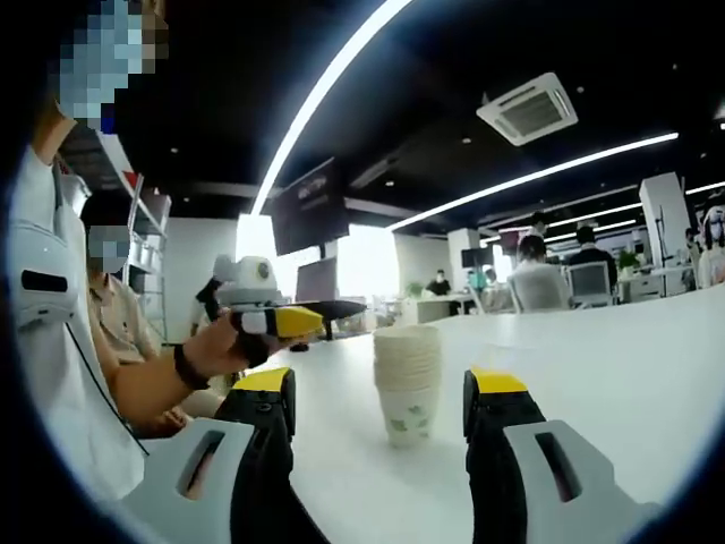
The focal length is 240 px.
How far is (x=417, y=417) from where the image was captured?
0.666 ft

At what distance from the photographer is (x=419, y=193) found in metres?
4.961

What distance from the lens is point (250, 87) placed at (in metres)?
1.805

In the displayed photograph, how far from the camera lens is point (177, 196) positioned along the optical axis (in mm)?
3196

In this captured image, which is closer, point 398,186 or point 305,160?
point 305,160

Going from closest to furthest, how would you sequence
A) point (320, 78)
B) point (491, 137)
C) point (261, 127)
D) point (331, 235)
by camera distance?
1. point (331, 235)
2. point (320, 78)
3. point (261, 127)
4. point (491, 137)

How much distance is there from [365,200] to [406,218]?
1323 mm

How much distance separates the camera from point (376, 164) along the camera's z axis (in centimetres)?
385.7

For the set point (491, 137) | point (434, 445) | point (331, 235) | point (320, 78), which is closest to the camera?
point (434, 445)

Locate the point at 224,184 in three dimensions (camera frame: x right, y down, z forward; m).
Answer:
(-2.594, -1.384, 3.387)

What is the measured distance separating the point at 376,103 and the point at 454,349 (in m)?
2.869

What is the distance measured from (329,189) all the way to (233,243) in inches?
177.04

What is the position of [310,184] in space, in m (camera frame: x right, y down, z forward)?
(-0.315, -0.394, 1.104)

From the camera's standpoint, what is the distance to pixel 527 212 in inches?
202.65

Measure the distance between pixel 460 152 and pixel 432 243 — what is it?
12.448 feet

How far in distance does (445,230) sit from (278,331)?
6.992 meters

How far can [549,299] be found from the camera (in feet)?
4.471

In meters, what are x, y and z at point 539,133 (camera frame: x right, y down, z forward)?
(1.872, -1.491, 1.942)

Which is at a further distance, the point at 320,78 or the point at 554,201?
the point at 554,201

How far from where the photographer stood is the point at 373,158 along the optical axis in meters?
3.661

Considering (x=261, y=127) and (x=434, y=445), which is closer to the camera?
(x=434, y=445)

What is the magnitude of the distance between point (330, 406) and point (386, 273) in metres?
5.997

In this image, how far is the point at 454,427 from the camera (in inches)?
9.36
